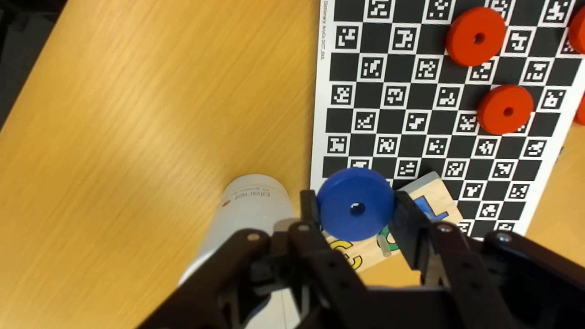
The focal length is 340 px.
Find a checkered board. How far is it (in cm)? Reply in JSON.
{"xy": [399, 96], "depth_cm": 25.0}
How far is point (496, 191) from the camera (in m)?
0.29
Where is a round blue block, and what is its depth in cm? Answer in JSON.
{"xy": [356, 193], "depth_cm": 16.0}
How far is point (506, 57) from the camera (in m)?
0.24
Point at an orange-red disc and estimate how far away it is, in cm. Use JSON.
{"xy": [476, 34], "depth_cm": 22.8}
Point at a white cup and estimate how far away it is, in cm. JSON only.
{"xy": [254, 206], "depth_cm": 22.3}
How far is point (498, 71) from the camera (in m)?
0.24
